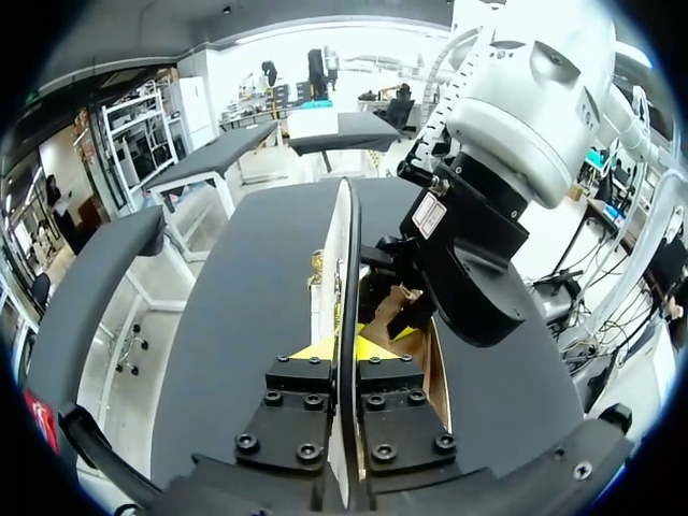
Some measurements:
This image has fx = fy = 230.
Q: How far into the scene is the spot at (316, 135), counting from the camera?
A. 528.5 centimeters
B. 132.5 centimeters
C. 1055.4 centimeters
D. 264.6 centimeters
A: B
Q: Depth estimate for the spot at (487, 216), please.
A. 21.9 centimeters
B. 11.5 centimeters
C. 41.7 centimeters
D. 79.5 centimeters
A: B
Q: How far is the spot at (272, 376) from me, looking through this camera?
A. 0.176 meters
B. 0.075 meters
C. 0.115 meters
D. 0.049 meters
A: B
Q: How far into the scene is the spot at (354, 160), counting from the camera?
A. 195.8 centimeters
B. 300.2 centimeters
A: B
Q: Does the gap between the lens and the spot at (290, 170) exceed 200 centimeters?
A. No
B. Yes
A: B
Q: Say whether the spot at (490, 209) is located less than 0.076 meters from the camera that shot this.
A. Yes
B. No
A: B
